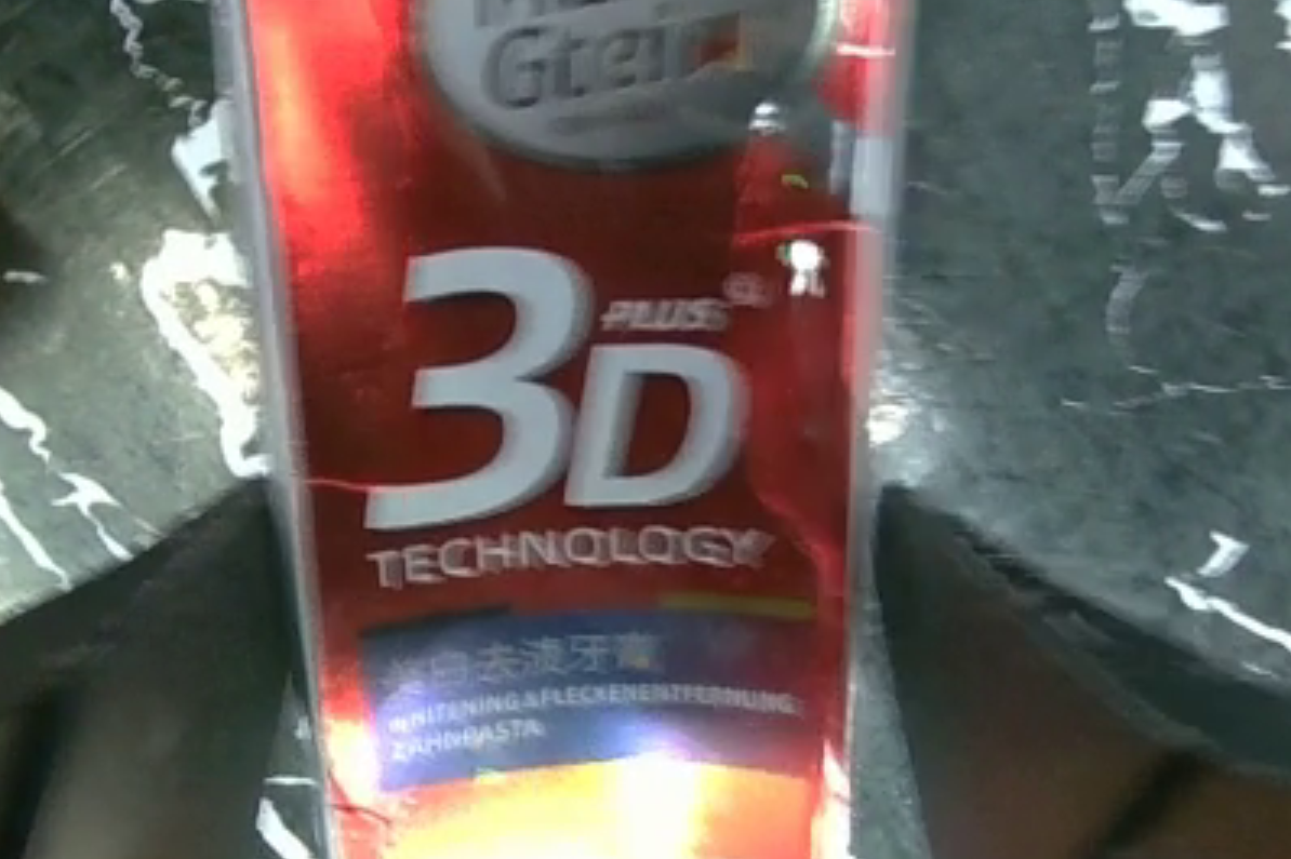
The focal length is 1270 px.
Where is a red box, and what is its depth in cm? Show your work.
Position in the image: (579, 468)
Endpoints: (280, 448), (857, 448)
Apparent span = 857 - 280 = 577 px
Real span ≈ 5.5 cm
Depth = focal length × real span / apparent span = 1270 × 5.5 / 577 = 12.1 cm
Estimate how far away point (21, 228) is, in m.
0.150
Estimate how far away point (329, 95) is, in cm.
10.8
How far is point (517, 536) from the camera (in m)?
0.124
